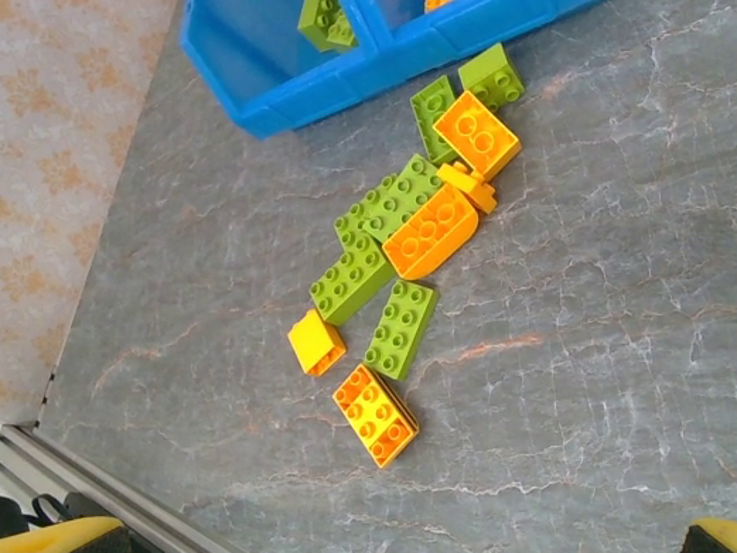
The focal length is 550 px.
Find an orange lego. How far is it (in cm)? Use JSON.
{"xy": [470, 127], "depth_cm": 35.3}
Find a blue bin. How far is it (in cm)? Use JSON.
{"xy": [300, 78], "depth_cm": 41.7}
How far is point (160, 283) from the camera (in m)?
0.563
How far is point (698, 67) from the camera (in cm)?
30.9
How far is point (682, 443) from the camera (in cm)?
26.9
